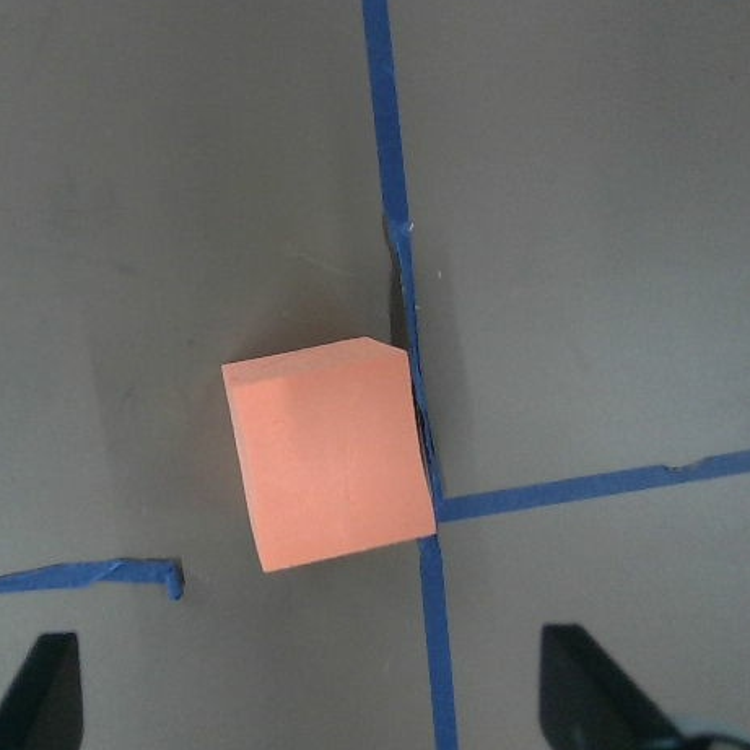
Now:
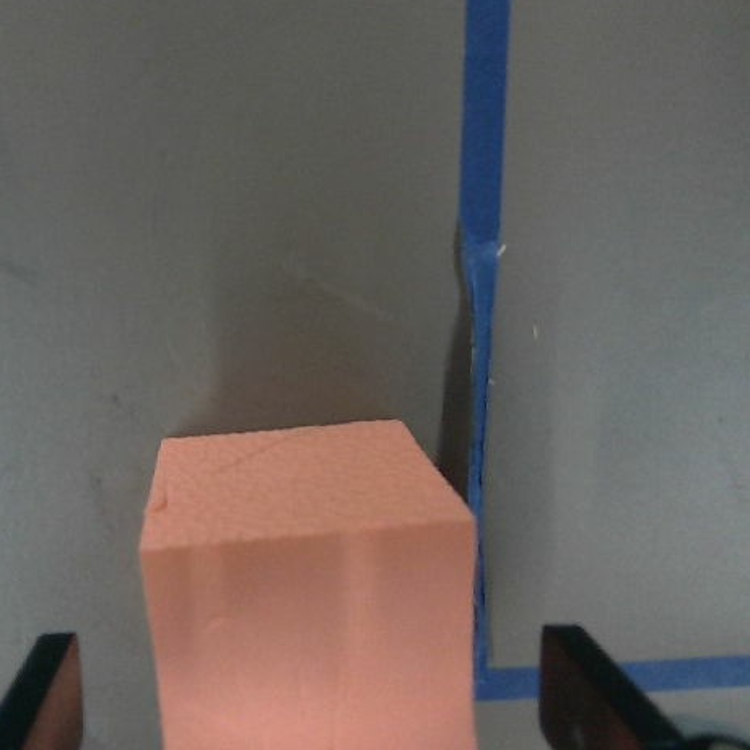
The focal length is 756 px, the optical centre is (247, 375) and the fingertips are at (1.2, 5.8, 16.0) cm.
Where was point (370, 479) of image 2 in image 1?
[351, 352]
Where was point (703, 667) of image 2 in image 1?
[584, 483]
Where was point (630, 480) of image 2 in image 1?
[512, 361]
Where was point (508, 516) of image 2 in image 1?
[440, 394]
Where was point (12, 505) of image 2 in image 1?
[131, 417]
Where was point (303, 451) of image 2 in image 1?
[310, 353]
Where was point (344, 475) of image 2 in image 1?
[336, 354]
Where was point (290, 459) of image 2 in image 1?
[303, 356]
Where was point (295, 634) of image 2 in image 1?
[320, 427]
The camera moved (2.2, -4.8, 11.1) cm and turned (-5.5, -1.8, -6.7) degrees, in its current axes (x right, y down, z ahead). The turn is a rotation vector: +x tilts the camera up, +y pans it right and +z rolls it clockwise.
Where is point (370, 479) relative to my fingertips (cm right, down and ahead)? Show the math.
Same point in image 1: (351, 352)
Lens distortion: small
Corrected for the turn = (351, 352) rotated by (5.5, 1.8, 6.7) degrees = (382, 293)
Disparity in y = 293 − 479 = -186 px
Pixels from centre = 293 − 375 = -82 px
Depth = (focal length × move down − pixels from centre × move ahead) / disparity = (756 × (-4.8) − (-82) × 11.1) / (-186) = (-3628.8 − (-910.2)) / (-186) = -2718.6 / (-186) = 14.6 cm
Right of the camera = (x − centre x) × depth / focal length = (370 − 247) × 14.6 / 756 = 2.4 cm
Down from the camera = (y − centre y) × depth / focal length = (479 − 375) × 14.6 / 756 = 2.0 cm
From the fingertips = (right, down, depth) − fingertips = (2.4, 2.0, 14.6) − (1.2, 5.8, 16.0) = (1.2, -3.8, -1.4) cm
If I closed now, would that point be between the fingertips? no
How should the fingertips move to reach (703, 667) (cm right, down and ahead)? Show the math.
Same point in image 1: (584, 483)
Lens distortion: small
Corrected for the turn = (584, 483) rotated by (5.5, 1.8, 6.7) degrees = (598, 451)
Disparity in y = 451 − 667 = -216 px
Pixels from centre = 451 − 375 = 76 px
Depth = (focal length × move down − pixels from centre × move ahead) / disparity = (756 × (-4.8) − 76 × 11.1) / (-216) = (-3628.8 − 843.6) / (-216) = -4472.4 / (-216) = 20.7 cm
Right of the camera ≈ 12.6 cm
Down from the camera ≈ 8.1 cm
From the fingertips = (right, down, depth) − fingertips = (12.6, 8.1, 20.7) − (1.2, 5.8, 16.0) = (11.4, 2.3, 4.7) cm
If I closed now, would that point be between the fingertips? no
